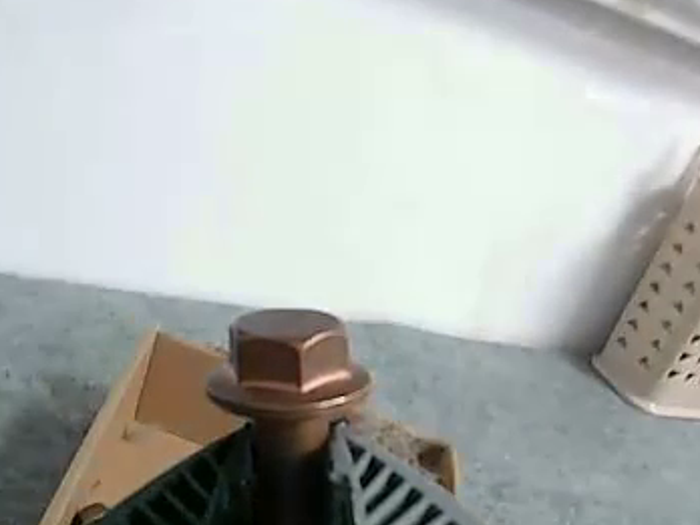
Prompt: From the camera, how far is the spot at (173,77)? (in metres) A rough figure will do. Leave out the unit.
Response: 0.49

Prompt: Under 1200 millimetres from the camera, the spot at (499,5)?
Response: yes

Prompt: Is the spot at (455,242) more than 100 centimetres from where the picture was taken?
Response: no

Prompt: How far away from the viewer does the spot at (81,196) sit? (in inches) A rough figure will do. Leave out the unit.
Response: 20

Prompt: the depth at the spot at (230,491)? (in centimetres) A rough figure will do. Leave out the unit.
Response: 12

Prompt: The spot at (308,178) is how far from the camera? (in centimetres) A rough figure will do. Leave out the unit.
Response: 55

